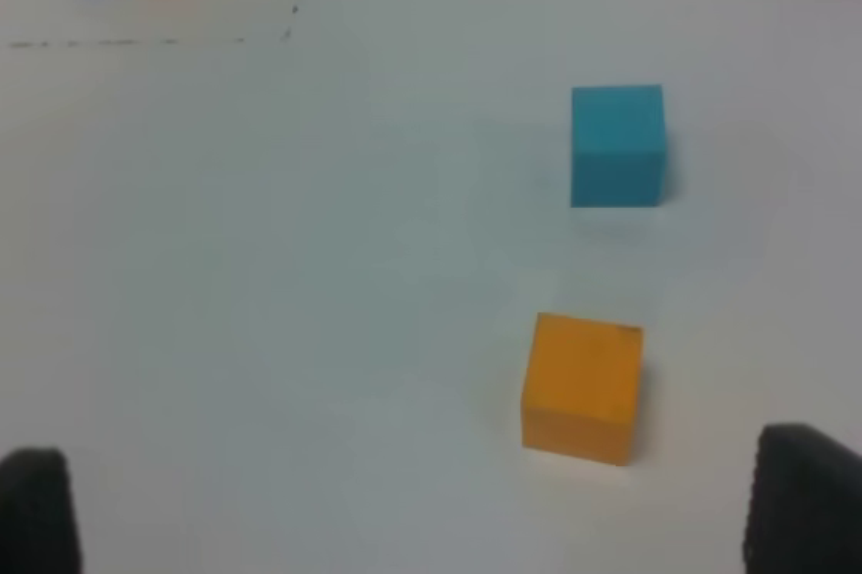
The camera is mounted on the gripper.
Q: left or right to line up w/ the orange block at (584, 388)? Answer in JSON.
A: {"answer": "right"}
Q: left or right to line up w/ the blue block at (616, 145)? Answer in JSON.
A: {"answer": "right"}
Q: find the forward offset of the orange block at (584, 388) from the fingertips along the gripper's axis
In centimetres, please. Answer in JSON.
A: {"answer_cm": 20.0}
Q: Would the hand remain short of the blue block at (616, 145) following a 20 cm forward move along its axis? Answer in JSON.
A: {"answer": true}
